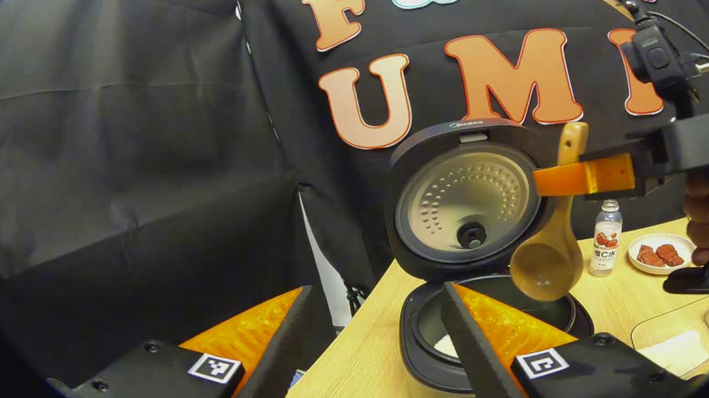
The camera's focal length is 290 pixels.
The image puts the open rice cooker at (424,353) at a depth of 10.7 in.
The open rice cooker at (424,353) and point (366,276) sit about 36.2 in from each other.
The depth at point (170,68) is 25.2 in.
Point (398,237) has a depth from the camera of 14.8 in.
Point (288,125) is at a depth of 39.6 in.
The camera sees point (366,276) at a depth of 46.2 in.
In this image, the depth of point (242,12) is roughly 35.5 in.
